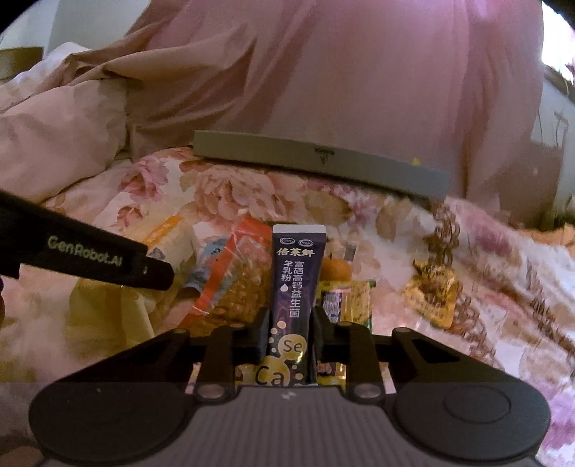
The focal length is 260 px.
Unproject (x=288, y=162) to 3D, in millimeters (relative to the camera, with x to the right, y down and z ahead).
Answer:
(-1, -108, 318)

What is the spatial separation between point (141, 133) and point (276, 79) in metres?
0.311

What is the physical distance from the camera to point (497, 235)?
0.277 m

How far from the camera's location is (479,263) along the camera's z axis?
0.932 feet

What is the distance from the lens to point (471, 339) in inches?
7.53

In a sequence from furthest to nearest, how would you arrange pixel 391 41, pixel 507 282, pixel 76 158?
pixel 391 41 > pixel 76 158 > pixel 507 282

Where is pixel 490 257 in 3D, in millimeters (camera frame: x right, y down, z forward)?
(264, 10, 278)

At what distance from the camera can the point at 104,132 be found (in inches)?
13.66

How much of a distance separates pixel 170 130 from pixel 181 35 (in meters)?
0.247

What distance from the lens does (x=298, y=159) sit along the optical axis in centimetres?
31.3

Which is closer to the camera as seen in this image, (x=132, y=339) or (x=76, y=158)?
(x=132, y=339)

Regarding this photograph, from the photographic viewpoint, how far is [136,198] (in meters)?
0.316

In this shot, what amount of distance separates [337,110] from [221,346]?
55.9 cm

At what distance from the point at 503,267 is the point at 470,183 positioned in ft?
1.257

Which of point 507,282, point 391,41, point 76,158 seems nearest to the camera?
point 507,282

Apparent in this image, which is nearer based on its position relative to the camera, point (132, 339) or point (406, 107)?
point (132, 339)

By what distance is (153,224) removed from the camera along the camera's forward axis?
0.676ft

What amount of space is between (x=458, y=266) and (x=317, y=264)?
24.6 cm

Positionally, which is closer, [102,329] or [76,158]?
[102,329]

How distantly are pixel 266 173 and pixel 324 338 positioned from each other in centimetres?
26.6

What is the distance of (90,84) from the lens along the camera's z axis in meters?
0.278

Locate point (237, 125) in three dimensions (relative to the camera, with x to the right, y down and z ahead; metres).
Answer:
(-0.113, -0.271, 0.527)

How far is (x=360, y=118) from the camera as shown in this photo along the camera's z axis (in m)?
0.511
